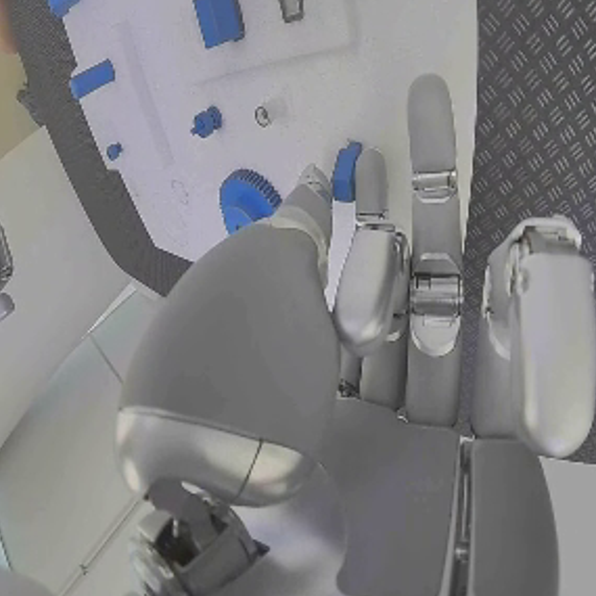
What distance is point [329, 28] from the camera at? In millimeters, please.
96 millimeters.
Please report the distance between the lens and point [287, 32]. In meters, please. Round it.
0.10 meters.
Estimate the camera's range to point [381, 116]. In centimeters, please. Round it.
12 centimeters.
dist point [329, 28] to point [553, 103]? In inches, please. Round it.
4 inches.
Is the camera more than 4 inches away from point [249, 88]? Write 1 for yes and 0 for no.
1
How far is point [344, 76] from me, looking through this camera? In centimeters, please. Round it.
11 centimeters.
